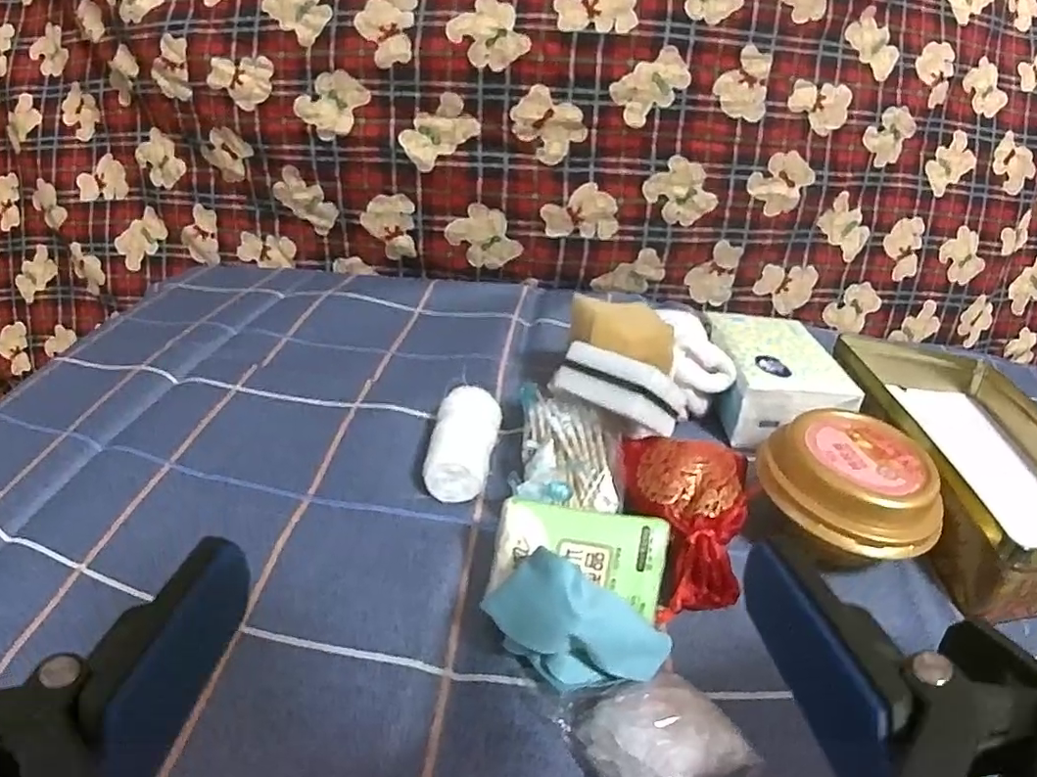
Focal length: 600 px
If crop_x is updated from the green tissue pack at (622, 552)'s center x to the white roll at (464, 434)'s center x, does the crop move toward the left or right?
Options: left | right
left
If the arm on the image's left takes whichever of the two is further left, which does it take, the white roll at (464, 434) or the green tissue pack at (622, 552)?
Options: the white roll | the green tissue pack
the white roll
